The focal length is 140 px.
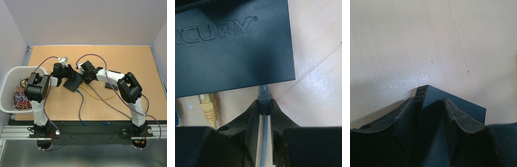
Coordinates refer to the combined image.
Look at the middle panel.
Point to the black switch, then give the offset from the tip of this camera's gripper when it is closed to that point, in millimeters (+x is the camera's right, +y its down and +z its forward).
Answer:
(224, 52), offset (-35, -45, -35)

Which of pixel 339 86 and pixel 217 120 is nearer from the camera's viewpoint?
pixel 339 86

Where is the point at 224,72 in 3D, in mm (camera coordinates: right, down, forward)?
(-28, -10, 119)

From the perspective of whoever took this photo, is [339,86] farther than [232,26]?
Yes

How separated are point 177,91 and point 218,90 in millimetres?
37

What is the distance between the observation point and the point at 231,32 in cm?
10.8

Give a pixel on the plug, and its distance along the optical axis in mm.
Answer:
(264, 93), 139 mm

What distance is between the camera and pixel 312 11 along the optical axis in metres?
0.122

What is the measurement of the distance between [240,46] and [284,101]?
3.00 inches

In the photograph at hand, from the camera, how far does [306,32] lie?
128 mm

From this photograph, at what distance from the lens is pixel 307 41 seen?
0.131 m

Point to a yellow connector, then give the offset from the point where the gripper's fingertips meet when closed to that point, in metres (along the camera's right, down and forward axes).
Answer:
(208, 106), offset (-0.056, 0.002, -0.010)

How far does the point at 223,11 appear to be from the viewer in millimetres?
105

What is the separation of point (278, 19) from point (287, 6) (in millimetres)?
11

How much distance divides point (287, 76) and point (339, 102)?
7.7cm

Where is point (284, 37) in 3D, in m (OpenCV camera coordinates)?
(0.021, -0.037, 0.108)

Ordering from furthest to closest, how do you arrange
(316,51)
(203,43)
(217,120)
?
(217,120), (316,51), (203,43)

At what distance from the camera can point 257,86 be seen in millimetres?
148

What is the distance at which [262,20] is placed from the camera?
0.105m

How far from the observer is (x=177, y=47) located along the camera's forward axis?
0.378 feet
